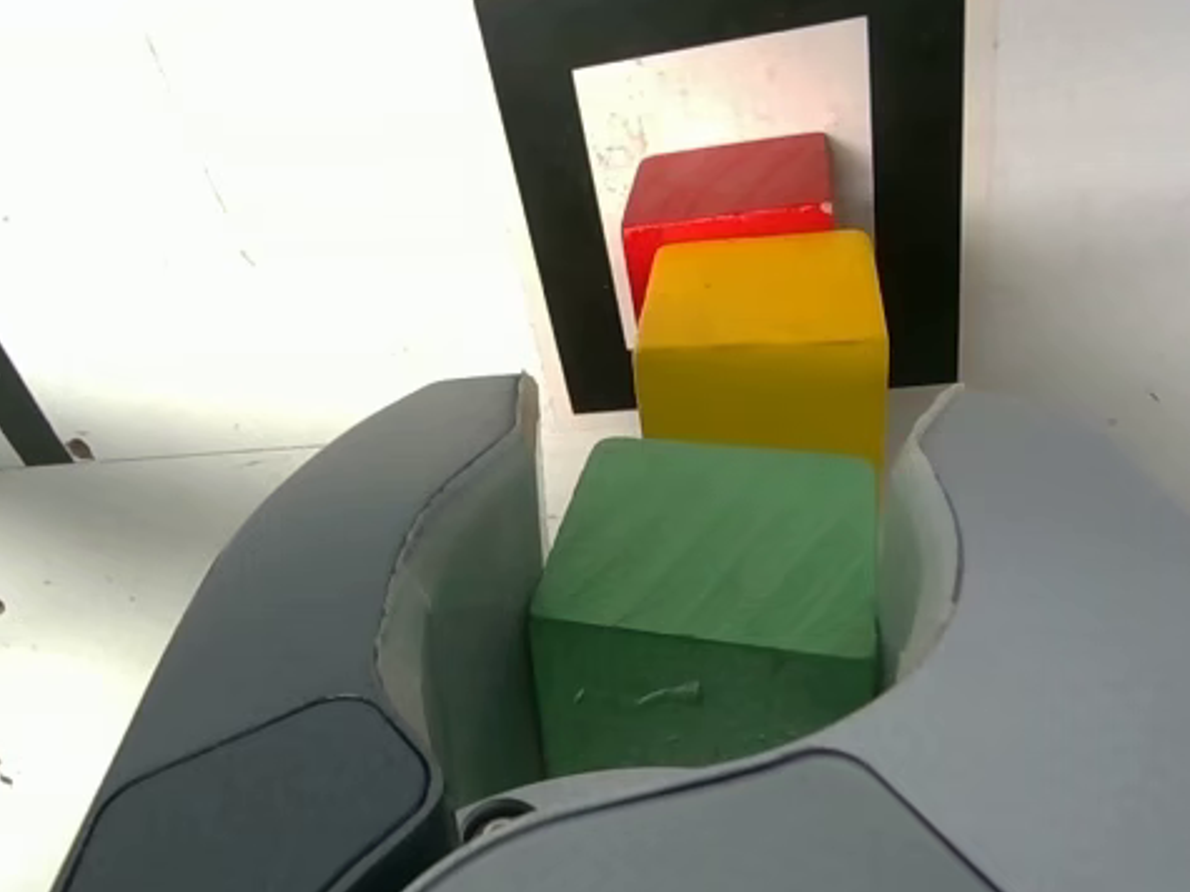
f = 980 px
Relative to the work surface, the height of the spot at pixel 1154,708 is 6.8 in.
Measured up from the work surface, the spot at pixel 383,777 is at 7.1 in.
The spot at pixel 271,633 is 6.6 in above the work surface.
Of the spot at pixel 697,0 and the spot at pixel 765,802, the spot at pixel 765,802 is higher.
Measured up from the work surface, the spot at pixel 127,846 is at 7.4 in.
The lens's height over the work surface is 8.6 in.
